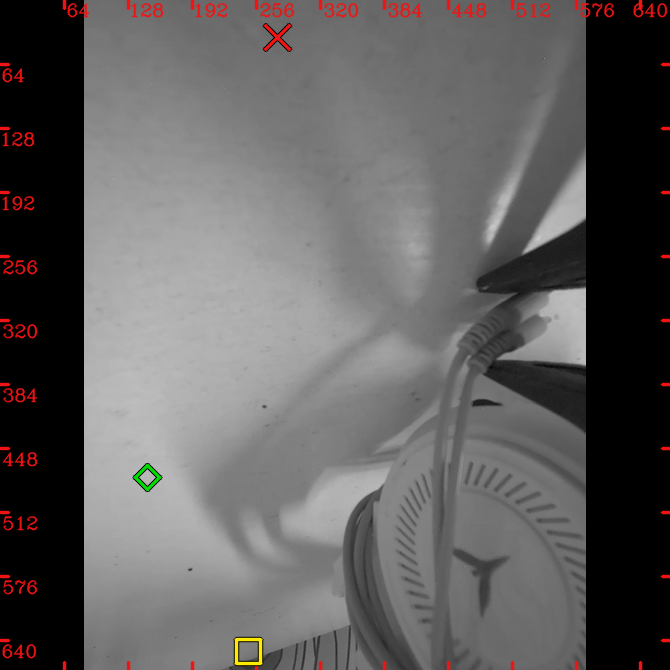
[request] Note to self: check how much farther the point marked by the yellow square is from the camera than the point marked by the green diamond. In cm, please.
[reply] 33.2 centimetres
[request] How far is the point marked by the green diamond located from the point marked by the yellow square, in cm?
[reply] 54.3 centimetres
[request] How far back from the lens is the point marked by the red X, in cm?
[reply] 4.8 centimetres
